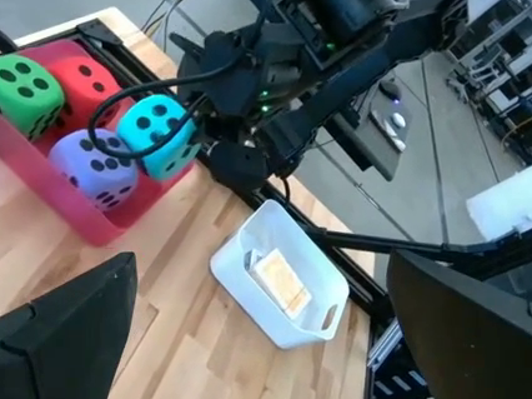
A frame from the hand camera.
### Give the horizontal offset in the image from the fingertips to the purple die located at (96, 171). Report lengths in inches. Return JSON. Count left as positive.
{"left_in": 6}

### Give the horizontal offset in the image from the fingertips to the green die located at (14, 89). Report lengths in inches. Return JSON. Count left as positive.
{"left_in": 10}

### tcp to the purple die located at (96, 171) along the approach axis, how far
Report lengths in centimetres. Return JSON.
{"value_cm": 34}

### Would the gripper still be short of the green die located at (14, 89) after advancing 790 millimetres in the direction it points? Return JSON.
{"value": false}

